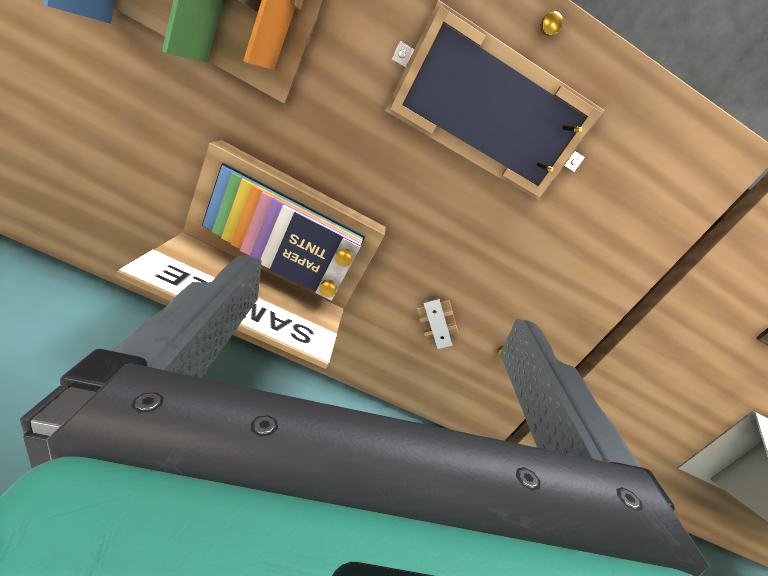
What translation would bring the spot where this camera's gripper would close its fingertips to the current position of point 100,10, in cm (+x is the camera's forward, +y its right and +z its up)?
(30.5, -35.5, 35.6)

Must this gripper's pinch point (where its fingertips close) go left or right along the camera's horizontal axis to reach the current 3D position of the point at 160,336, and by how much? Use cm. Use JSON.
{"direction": "left", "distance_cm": 6.1}

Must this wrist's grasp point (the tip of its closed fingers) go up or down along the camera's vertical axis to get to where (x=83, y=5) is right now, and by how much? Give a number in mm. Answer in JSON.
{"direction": "up", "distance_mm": 343}

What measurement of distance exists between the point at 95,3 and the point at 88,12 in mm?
15

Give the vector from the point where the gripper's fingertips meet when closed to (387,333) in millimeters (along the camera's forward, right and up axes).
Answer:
(537, 5, -76)

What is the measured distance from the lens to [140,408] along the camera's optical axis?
0.065 meters

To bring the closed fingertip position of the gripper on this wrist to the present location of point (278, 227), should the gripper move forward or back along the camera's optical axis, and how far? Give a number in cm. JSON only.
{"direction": "forward", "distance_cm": 37.3}

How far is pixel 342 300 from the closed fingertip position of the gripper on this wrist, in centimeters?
47.0

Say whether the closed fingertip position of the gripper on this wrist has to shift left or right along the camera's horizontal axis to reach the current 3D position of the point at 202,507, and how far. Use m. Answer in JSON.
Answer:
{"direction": "left", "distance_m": 0.027}

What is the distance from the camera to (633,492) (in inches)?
2.94

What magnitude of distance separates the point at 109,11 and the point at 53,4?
0.283 feet

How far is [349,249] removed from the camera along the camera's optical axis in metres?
0.540

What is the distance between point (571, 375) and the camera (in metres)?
0.131

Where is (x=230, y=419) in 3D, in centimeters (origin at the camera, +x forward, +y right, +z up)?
(6.7, -2.8, -2.4)

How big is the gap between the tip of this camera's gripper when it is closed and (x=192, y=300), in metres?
0.077

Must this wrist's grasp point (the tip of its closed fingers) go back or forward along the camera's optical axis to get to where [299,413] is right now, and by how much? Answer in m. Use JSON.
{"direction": "back", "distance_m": 0.092}

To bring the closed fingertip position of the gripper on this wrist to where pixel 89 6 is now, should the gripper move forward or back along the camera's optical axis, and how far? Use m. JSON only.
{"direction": "forward", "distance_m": 0.288}

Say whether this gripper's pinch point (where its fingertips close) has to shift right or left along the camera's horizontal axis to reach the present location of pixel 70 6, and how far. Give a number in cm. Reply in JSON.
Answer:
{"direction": "left", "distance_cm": 35.9}

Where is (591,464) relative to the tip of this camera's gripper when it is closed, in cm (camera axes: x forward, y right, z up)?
(-8.6, 4.2, -2.8)
